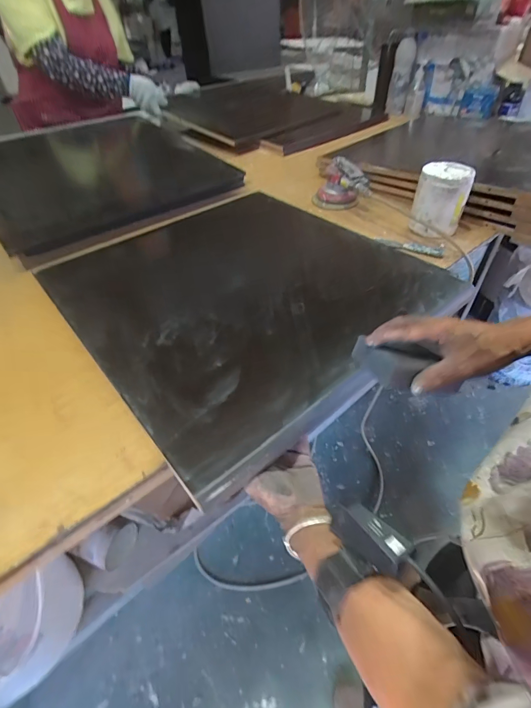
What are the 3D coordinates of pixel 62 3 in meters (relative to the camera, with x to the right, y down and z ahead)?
(-0.604, -1.041, 1.055)

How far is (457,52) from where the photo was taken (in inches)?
51.34

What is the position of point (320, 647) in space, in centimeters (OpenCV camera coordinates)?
(13.7, 72.7, 87.9)

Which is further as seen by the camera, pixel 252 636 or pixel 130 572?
pixel 252 636

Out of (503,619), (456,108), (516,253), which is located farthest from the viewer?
(456,108)

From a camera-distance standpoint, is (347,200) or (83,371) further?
(347,200)

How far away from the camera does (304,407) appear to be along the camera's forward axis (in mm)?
438

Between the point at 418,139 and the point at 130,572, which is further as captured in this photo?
the point at 418,139

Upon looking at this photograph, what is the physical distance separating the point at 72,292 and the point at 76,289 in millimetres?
11

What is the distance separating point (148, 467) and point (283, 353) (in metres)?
0.231

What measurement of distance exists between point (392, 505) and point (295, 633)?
45.1 cm

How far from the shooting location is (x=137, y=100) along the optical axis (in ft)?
4.013

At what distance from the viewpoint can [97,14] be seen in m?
1.130

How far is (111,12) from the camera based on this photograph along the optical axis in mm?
1189

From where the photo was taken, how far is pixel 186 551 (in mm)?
834

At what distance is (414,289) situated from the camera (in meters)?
0.608

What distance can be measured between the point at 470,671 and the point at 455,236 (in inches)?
29.44

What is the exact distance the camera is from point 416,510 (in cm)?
110.5

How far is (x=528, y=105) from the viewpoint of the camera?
1.200 metres

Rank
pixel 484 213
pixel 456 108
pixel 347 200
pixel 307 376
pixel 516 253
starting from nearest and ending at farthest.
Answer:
1. pixel 307 376
2. pixel 484 213
3. pixel 347 200
4. pixel 516 253
5. pixel 456 108

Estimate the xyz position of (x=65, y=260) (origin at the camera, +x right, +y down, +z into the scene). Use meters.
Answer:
(-0.394, -0.184, 0.701)

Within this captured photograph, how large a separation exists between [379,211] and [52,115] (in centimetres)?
123.5

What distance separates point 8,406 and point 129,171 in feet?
3.839
